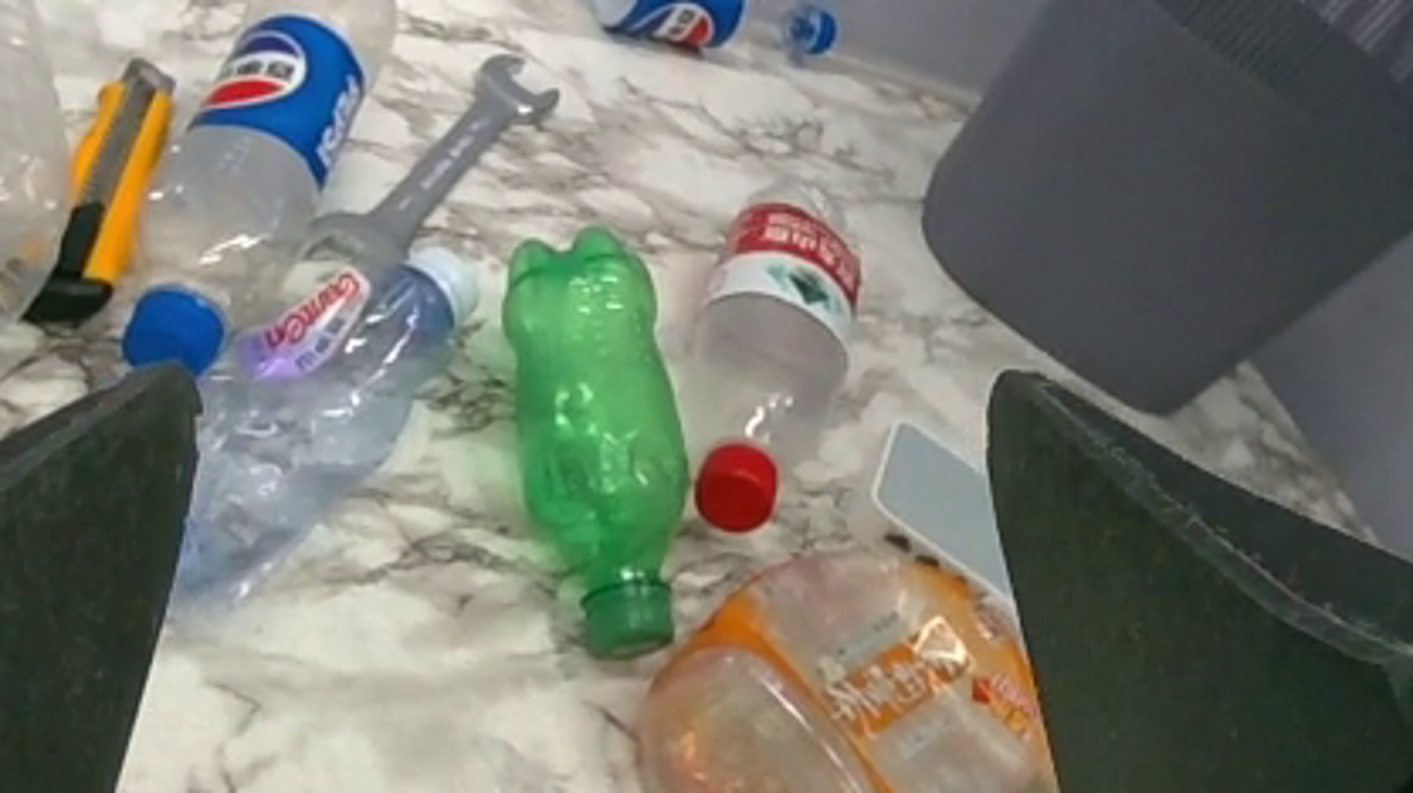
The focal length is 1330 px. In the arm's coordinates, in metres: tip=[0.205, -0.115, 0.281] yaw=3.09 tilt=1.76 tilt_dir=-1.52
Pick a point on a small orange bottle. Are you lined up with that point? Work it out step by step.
Small orange bottle: at (848, 733)
Spot straight below the gripper: below the picture
Offset right in the picture ≈ 0.197 m
Offset up in the picture ≈ 0.136 m
Picture right, in the arm's axes = (cos(yaw), sin(yaw)) = (cos(3.09), sin(3.09)) = (-0.999, 0.052)
Picture up, in the arm's axes = (-sin(yaw), cos(yaw)) = (-0.052, -0.999)
Move = offset right * picture right + offset up * picture up = 0.197 * (-0.999, 0.052) + 0.136 * (-0.052, -0.999) = (-0.204, -0.126) m
Goal = tip + move = (0.205, -0.115) + (-0.204, -0.126) = (0.001, -0.241) m
Distance to move = sqrt((-0.204)^2 + (-0.126)^2) = 0.240 m
Lined up (within 0.02 m)? 0.240 >= 0.02, so no
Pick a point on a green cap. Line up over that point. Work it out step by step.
Green cap: at (628, 615)
Spot straight below the gripper: below the picture
Offset right in the picture ≈ 0.127 m
Offset up in the picture ≈ 0.174 m
Picture right, in the arm's axes = (cos(yaw), sin(yaw)) = (cos(3.09), sin(3.09)) = (-0.999, 0.052)
Picture up, in the arm's axes = (-sin(yaw), cos(yaw)) = (-0.052, -0.999)
Move = offset right * picture right + offset up * picture up = 0.127 * (-0.999, 0.052) + 0.174 * (-0.052, -0.999) = (-0.136, -0.167) m
Goal = tip + move = (0.205, -0.115) + (-0.136, -0.167) = (0.069, -0.282) m
Distance to move = sqrt((-0.136)^2 + (-0.167)^2) = 0.215 m
Already lined up (within 0.02 m)? 0.215 >= 0.02, so no
